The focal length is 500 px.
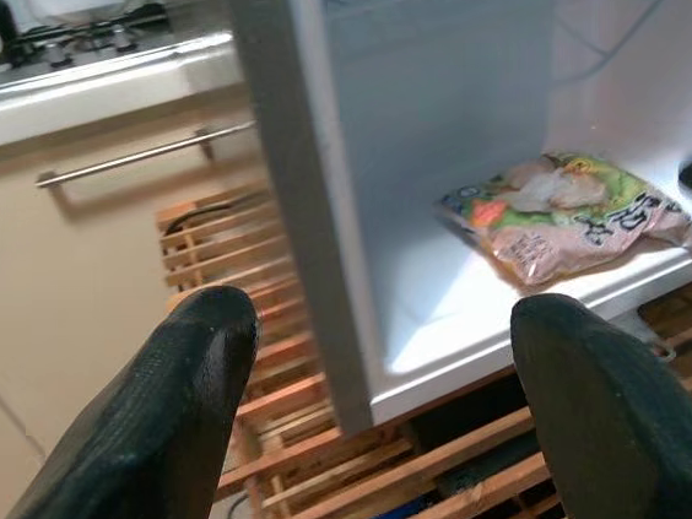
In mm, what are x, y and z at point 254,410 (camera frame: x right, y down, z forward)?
(-61, 102, 336)

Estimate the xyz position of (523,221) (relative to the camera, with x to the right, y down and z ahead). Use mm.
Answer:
(127, -27, 357)

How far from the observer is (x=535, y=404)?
0.095m

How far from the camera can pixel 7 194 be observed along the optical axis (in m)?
0.569

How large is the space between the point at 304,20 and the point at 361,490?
0.790ft

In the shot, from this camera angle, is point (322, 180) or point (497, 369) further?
point (497, 369)

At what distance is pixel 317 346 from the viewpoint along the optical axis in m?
0.257

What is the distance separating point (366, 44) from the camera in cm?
38.9

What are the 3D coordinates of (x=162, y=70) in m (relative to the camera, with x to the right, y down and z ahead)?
(-0.208, -0.215, 0.566)

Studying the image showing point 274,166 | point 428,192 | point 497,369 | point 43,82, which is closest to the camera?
point 274,166

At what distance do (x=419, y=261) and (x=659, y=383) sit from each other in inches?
12.61

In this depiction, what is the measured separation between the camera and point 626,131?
489 millimetres

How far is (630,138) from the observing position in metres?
0.486

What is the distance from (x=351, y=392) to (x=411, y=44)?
284 mm

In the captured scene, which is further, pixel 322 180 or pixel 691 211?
pixel 691 211

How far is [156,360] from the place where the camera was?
0.069 metres

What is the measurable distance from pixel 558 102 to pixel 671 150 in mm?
112

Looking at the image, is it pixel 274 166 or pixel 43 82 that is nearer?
pixel 274 166

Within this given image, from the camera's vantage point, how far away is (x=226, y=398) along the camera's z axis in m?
0.082

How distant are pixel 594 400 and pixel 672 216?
33.6 cm

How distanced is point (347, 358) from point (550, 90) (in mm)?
371

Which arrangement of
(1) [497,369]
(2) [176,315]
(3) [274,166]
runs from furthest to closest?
(1) [497,369] → (3) [274,166] → (2) [176,315]

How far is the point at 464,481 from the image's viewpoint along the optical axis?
29.3cm
